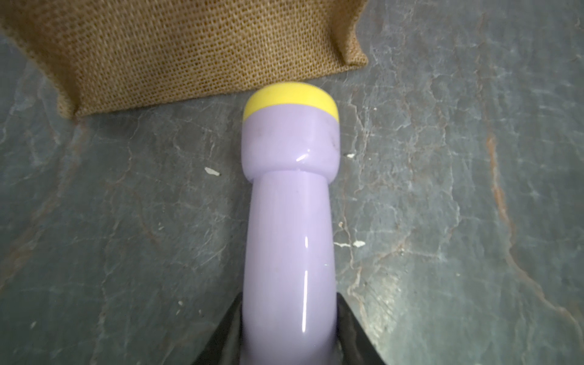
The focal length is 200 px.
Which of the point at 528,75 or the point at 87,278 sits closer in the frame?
the point at 87,278

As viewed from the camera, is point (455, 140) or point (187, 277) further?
point (455, 140)

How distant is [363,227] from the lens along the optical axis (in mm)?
113

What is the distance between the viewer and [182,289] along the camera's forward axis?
97 millimetres

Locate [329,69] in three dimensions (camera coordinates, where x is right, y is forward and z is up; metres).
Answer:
(0.026, 0.137, 0.072)

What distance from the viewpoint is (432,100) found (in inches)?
5.56

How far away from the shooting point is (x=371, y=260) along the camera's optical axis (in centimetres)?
10.9

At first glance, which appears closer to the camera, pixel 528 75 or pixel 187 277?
pixel 187 277

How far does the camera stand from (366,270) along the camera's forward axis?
108mm

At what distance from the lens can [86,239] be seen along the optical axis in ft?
0.327

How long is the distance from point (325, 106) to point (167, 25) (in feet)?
0.272

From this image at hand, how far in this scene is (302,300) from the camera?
0.236 ft

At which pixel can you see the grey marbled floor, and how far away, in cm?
(126, 236), 10.1 cm

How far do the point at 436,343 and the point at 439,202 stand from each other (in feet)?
0.227

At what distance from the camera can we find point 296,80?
13.3cm

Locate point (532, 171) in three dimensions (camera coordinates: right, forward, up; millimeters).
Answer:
(158, 133, 8)

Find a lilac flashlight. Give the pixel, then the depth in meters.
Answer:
[289,202], 0.081 meters

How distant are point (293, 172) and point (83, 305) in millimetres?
111

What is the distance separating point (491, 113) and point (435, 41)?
0.065 m
